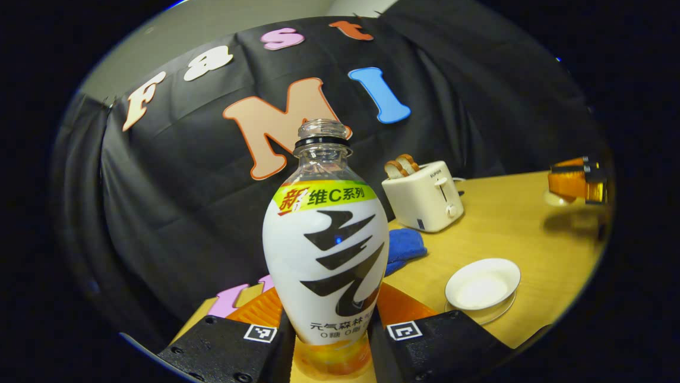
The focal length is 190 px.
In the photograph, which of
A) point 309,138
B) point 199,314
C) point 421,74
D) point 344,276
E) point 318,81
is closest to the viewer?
point 344,276

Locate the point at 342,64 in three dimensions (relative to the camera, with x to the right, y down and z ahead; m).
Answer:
(0.017, -0.626, 0.657)

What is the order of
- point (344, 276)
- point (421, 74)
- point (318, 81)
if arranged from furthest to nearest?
point (421, 74)
point (318, 81)
point (344, 276)

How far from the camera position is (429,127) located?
72.0 centimetres

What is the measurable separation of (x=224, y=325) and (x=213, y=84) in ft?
2.93

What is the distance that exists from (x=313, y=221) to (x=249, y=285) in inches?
27.10

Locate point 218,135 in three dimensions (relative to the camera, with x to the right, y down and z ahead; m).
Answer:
(-0.428, -0.230, 0.553)

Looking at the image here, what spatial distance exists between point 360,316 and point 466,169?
941mm

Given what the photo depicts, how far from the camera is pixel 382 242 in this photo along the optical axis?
0.08 metres

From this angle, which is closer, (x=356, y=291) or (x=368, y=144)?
(x=356, y=291)

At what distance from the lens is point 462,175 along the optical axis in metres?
0.77

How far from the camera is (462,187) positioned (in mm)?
698

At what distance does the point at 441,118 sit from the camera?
0.73 metres

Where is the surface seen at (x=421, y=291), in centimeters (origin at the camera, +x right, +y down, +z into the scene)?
(14.1, 19.0, 26.0)

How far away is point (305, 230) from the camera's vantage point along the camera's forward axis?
6.8 cm

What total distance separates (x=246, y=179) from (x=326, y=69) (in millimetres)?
597

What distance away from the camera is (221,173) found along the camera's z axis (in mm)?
569

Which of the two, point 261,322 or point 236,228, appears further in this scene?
point 236,228

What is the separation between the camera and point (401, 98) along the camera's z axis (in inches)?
27.71

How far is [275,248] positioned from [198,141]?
716mm

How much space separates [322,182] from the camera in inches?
3.11

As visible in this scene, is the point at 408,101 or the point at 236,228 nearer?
the point at 236,228

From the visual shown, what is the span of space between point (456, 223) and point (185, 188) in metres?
0.90
